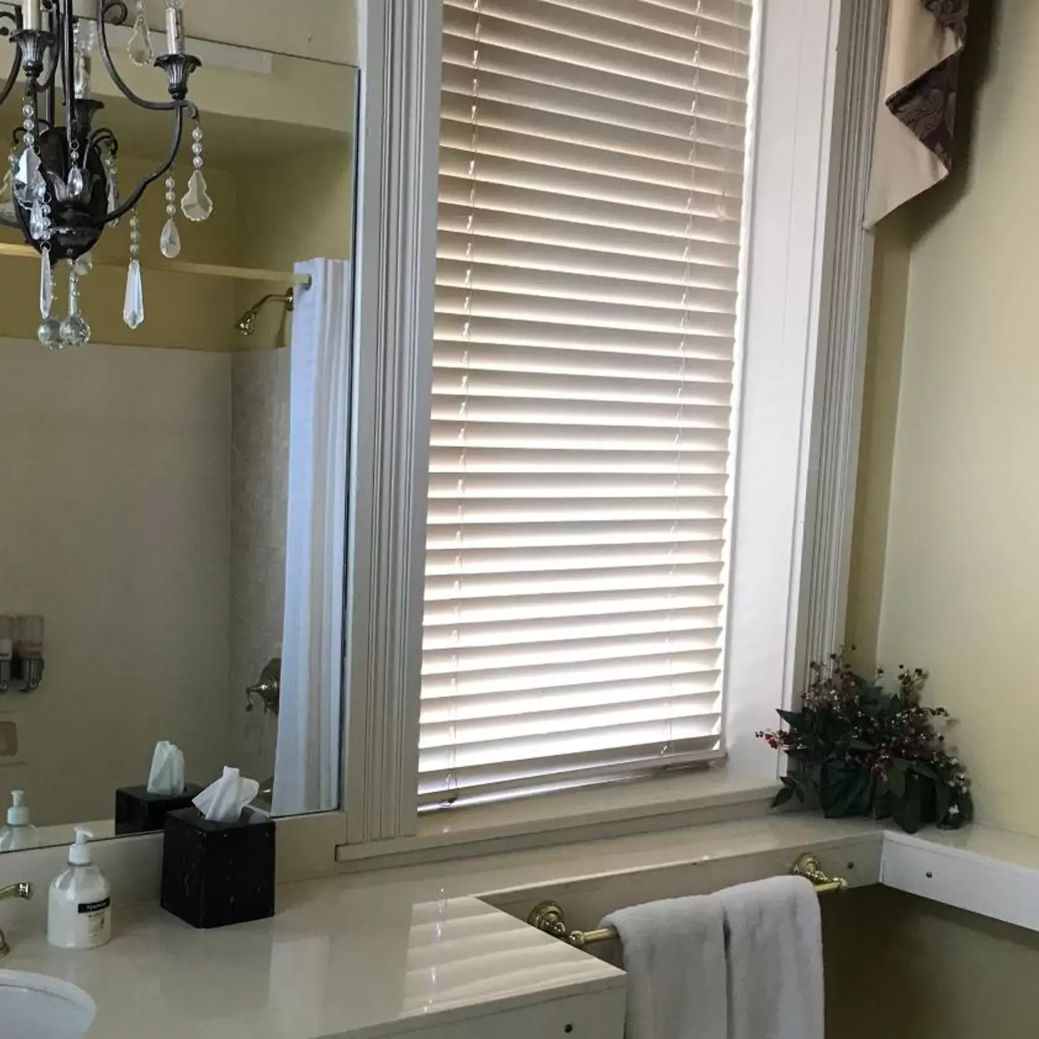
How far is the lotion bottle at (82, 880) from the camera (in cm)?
170.6
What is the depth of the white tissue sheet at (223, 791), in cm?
183.9
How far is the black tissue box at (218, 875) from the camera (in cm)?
180.6
